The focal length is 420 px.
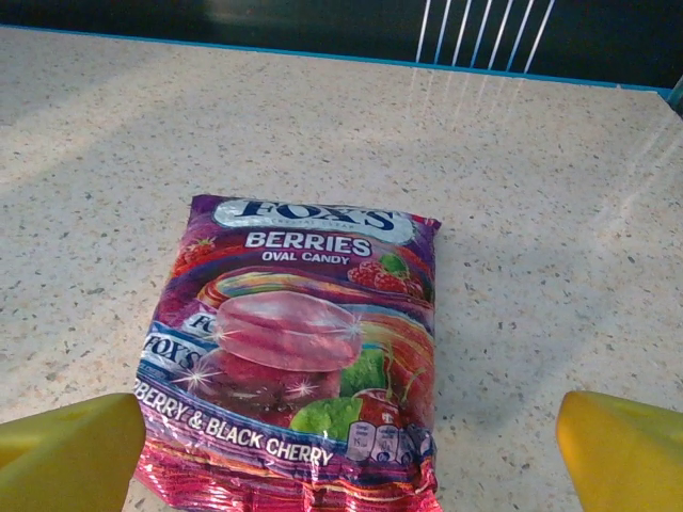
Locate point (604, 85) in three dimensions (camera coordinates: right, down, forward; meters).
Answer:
(0.252, -0.169, 0.399)

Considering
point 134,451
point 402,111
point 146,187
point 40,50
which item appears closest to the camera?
point 134,451

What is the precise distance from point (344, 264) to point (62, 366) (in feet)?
0.413

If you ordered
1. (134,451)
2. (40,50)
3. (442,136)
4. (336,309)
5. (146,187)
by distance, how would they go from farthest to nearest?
(40,50)
(442,136)
(146,187)
(336,309)
(134,451)

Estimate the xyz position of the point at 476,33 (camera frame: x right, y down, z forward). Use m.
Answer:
(0.127, -0.217, 0.396)

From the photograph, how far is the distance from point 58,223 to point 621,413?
0.859 ft

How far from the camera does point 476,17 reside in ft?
1.264

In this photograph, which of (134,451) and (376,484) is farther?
(376,484)

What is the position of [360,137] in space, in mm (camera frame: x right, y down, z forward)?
(12, -90, 304)

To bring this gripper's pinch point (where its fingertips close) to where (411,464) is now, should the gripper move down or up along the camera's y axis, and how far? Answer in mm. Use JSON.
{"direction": "down", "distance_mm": 31}

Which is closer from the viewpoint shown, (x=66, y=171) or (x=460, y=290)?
(x=460, y=290)

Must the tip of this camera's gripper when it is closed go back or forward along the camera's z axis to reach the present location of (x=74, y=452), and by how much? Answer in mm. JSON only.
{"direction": "back", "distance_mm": 21}

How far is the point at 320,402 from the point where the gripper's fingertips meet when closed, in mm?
39

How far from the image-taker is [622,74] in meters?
0.419

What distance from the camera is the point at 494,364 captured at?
189 mm

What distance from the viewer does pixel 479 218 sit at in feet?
0.837

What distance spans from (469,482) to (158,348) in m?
0.122

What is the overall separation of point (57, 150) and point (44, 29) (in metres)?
0.253

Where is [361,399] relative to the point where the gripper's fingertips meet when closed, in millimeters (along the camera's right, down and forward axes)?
(4, 10, 39)

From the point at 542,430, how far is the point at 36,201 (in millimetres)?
286

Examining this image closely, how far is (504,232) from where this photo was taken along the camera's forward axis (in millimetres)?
248

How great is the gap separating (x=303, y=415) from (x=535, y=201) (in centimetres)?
21.5

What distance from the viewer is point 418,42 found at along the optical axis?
1.336ft

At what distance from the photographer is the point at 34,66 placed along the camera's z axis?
34.1cm

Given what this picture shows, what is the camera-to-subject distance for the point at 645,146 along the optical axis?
0.326 metres

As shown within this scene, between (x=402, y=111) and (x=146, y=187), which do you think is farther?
(x=402, y=111)

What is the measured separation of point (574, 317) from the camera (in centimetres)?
21.0
